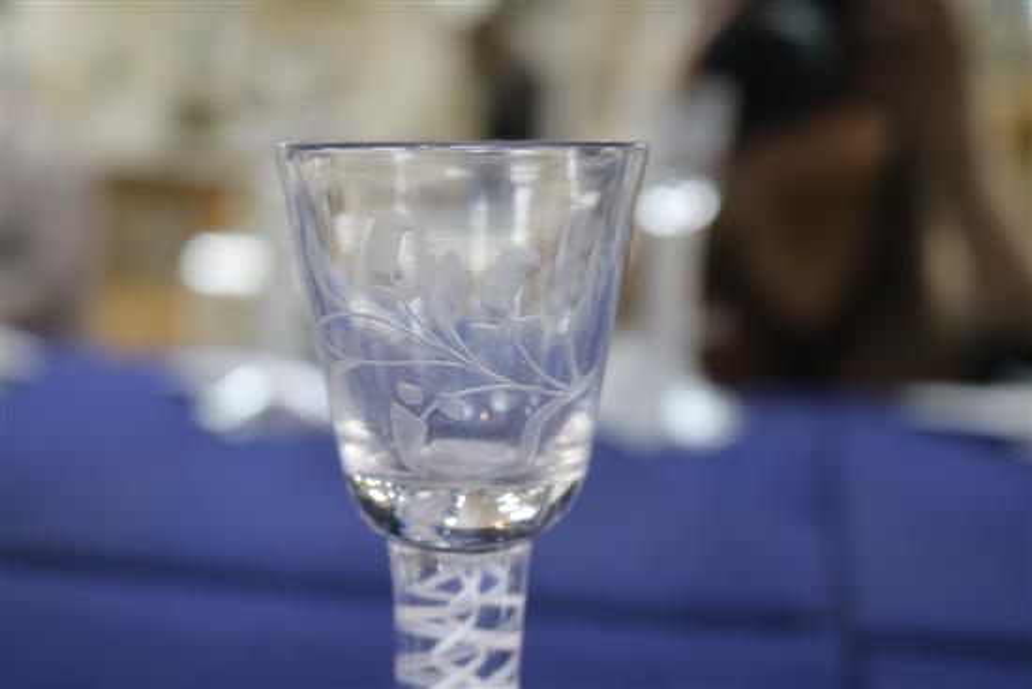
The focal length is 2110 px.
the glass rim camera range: 32.4 cm.
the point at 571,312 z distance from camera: 33.8 cm.
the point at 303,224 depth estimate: 34.1 cm.
